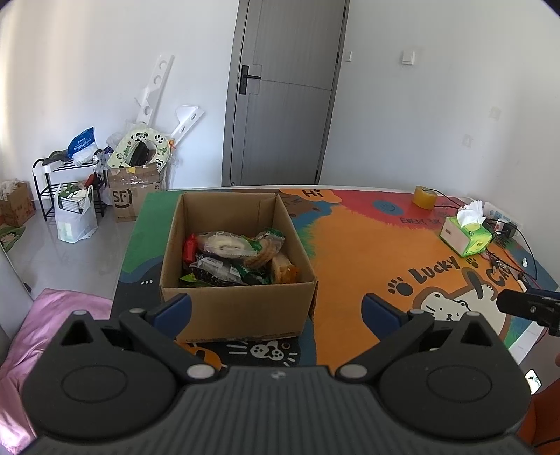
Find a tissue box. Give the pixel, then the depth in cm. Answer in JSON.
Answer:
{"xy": [466, 236], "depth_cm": 49.0}

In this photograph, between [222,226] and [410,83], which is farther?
[410,83]

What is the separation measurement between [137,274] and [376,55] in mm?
1790

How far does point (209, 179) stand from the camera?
2.02 metres

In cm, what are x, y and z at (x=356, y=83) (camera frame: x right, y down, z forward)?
(56.9, -108.3, 159.6)

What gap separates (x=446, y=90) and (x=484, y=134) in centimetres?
31.1

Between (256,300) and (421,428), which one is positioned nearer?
(421,428)

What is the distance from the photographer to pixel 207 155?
1.90 metres

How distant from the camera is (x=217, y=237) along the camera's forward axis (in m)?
0.32

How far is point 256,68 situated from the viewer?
163.3 cm

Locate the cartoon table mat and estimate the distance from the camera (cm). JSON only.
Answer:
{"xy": [368, 252], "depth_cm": 48.3}

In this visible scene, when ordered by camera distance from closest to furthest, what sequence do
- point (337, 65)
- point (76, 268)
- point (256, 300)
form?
1. point (256, 300)
2. point (76, 268)
3. point (337, 65)

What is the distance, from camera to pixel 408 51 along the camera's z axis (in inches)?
41.66

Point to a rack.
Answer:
(48, 190)

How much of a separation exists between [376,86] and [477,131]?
0.81 meters

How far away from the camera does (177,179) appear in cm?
193.4

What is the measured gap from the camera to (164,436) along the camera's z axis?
0.04 m

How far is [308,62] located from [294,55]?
13.3 cm

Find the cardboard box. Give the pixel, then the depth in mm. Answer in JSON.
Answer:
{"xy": [238, 305], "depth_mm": 240}

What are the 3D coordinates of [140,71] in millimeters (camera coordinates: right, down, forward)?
(-965, -1148, 1386)

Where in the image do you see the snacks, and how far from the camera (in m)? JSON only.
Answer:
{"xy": [235, 256], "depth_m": 0.315}

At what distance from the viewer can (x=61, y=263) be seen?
1222 millimetres

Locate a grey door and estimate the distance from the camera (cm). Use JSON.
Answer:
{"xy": [287, 95], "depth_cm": 181.4}
